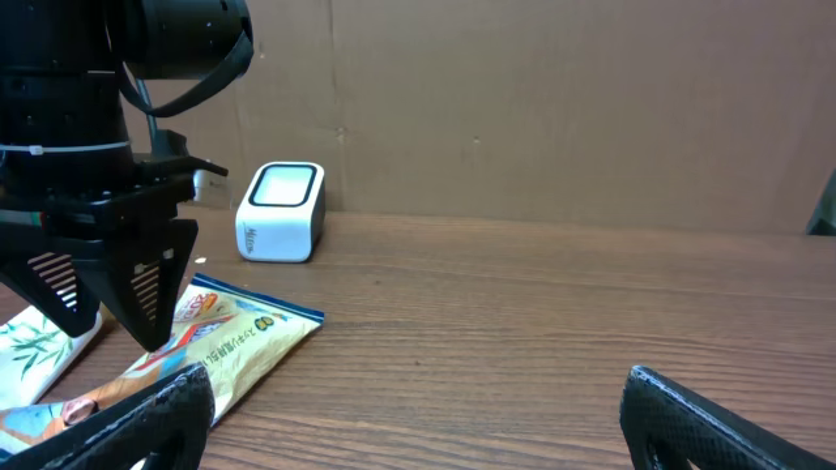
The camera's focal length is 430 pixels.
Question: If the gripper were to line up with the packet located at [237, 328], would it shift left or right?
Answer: Left, judging by the image.

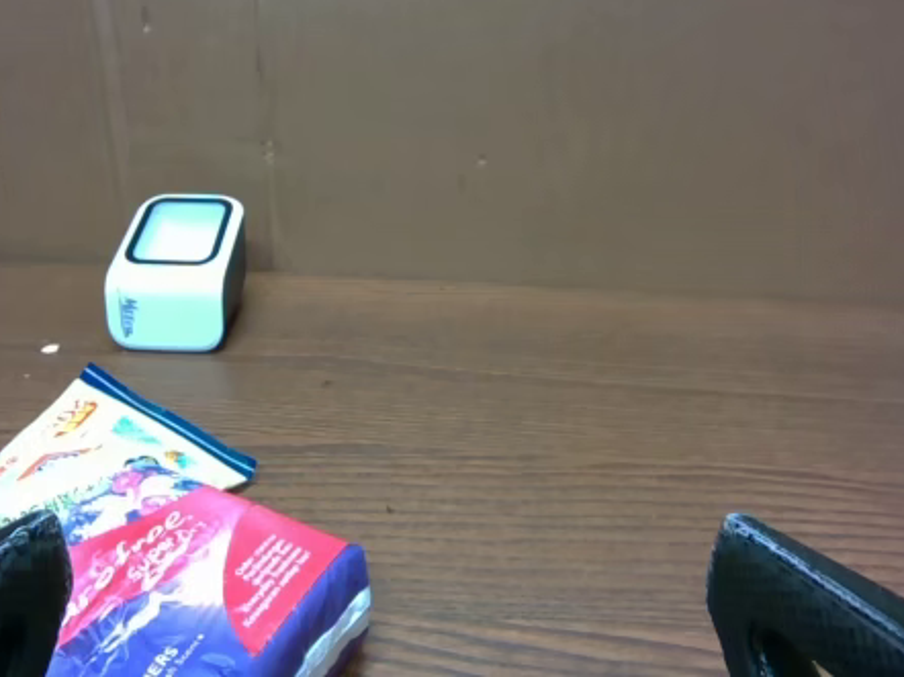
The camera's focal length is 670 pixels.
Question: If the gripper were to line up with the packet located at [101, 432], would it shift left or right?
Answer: Left, judging by the image.

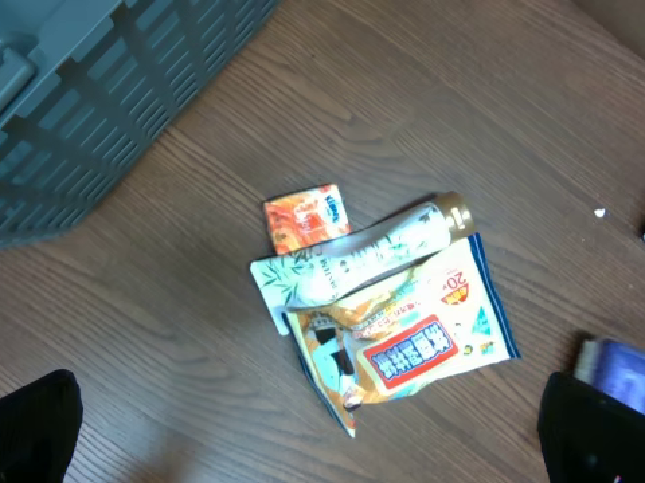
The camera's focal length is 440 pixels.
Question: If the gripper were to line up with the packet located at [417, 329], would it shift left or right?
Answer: Right, judging by the image.

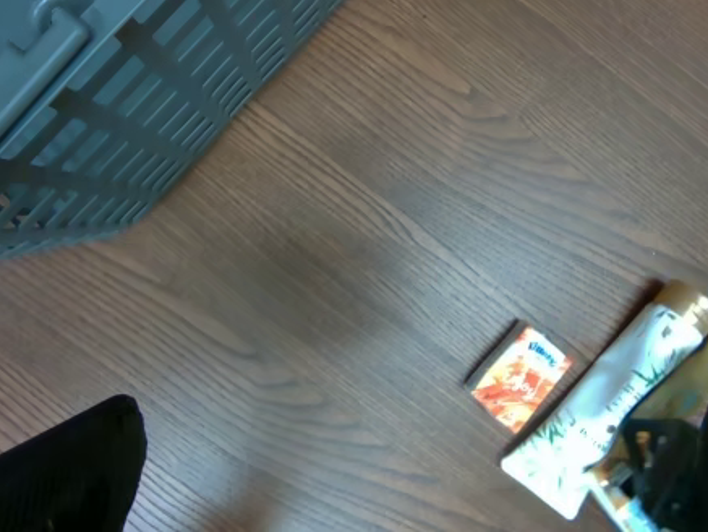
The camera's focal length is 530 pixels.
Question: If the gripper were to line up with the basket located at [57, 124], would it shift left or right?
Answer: Left, judging by the image.

